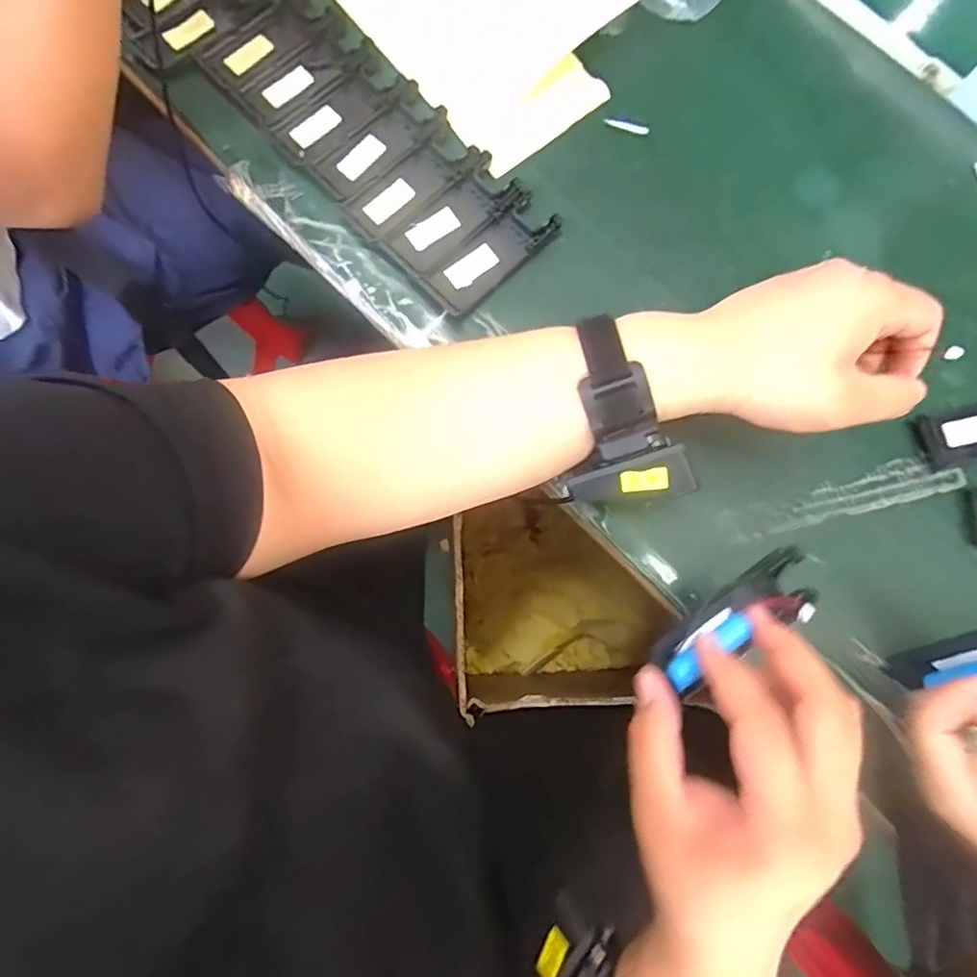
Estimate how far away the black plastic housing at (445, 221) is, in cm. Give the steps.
Endpoints: (397, 257), (474, 180)
True span: about 7.5 cm
Apparent span = sqrt((474 - 397)^2 + (257 - 180)^2) = 109 px
Focal length: about 590 px
Distance from the camera = focal length * true span / apparent span = 590 * 7.5 / 109 = 40.6 cm
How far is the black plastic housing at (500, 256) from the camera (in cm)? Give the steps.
Endpoints: (448, 310), (556, 215)
True span: about 9.8 cm
Apparent span = sqrt((556 - 448)^2 + (310 - 215)^2) = 144 px
Distance from the camera = focal length * true span / apparent span = 590 * 9.8 / 144 = 40.2 cm
